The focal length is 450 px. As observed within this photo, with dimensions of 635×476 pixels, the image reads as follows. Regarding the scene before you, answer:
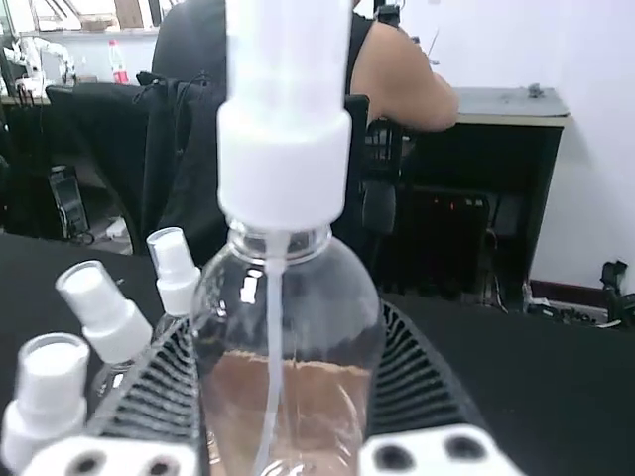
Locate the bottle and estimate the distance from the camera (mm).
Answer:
[288,342], 99 mm

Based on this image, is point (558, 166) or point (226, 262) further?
point (558, 166)

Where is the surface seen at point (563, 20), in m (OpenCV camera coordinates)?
(0.787, -0.671, 1.405)

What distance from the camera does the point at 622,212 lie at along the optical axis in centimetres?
141.2

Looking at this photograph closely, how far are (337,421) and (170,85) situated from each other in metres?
0.53

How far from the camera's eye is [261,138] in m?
0.08

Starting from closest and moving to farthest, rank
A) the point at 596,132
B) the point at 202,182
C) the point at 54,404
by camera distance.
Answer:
1. the point at 54,404
2. the point at 202,182
3. the point at 596,132

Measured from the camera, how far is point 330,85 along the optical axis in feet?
0.27

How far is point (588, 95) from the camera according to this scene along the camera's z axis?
140.9cm

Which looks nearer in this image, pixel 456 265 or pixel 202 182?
pixel 202 182

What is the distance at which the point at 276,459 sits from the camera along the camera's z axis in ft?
0.35

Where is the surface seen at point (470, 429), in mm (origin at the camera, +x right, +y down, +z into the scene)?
(28, 34, 79)

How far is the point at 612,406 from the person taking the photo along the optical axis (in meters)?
0.28

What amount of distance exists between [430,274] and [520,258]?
0.38 metres

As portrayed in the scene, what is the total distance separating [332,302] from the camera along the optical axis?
10.1 cm

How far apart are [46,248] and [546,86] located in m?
1.55

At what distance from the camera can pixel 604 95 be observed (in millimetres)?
1374

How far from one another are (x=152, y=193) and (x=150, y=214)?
0.093ft
